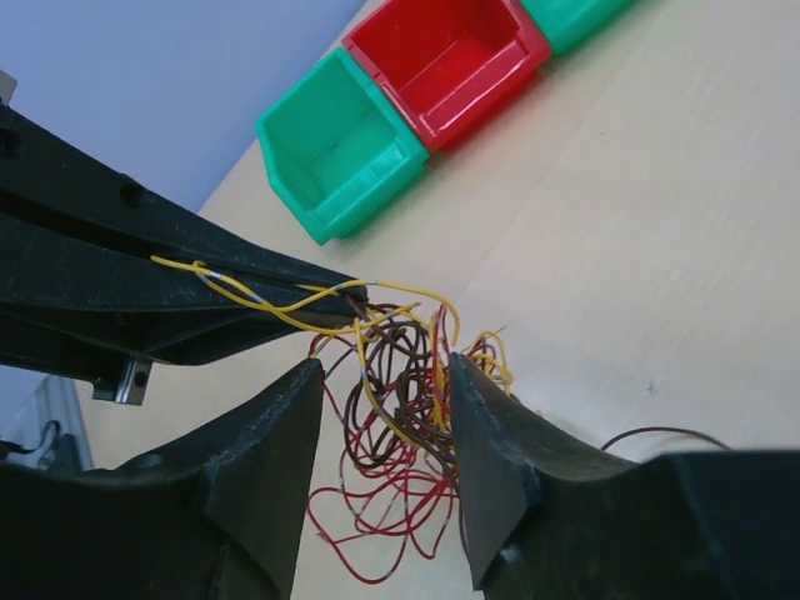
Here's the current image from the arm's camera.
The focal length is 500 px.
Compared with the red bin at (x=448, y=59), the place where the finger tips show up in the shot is lower.
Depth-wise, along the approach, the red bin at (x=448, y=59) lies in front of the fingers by 43.1 centimetres.
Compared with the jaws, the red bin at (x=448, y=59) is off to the right.
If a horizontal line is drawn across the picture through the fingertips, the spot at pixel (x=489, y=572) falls below it.
